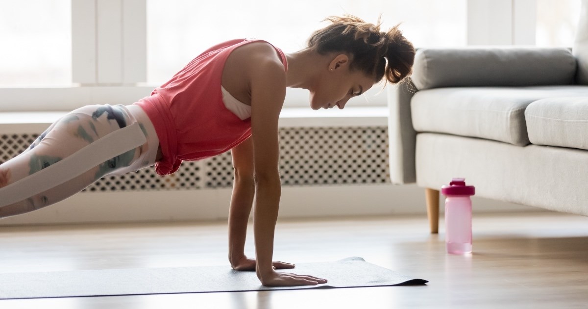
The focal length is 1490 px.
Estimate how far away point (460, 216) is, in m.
4.62
